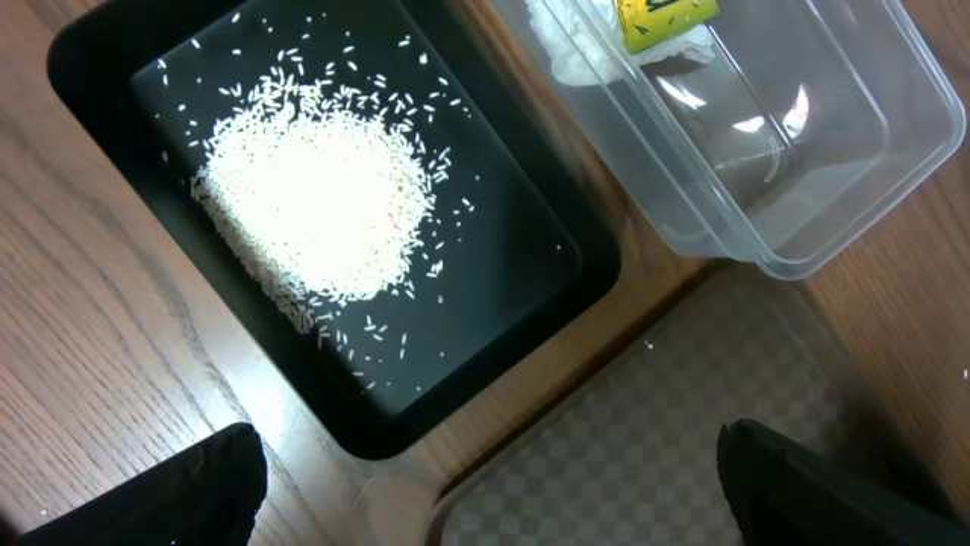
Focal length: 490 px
Prompt: Tell me the x, y, z offset in cm from the gripper's fingertips to the yellow-green wrapper, along camera axes x forward, y right, z up.
Response: (17.9, 8.6, 17.4)

